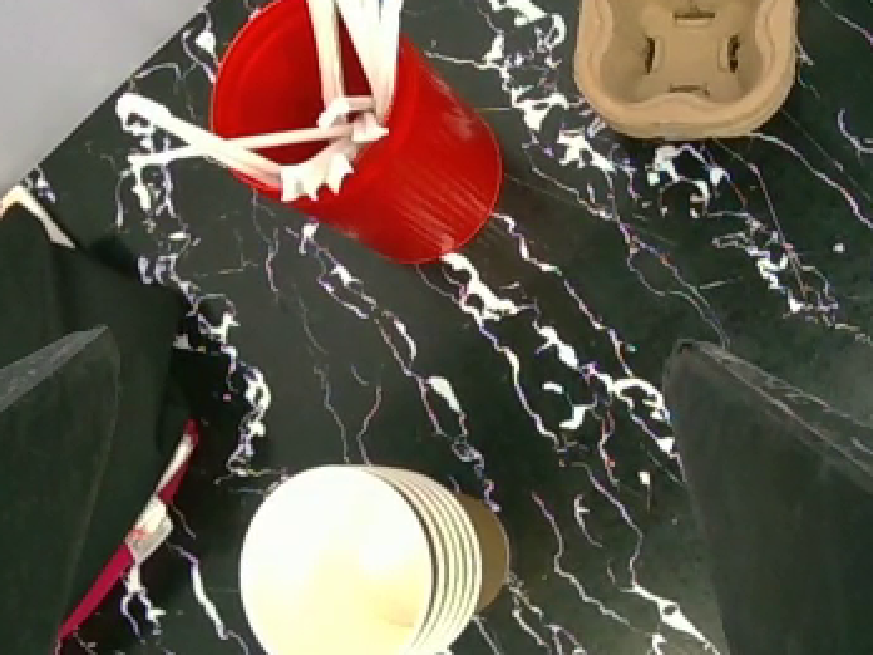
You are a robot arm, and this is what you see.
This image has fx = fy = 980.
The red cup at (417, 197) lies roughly 35.9 cm from the fingertips.
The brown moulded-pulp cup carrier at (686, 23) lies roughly 43.7 cm from the fingertips.
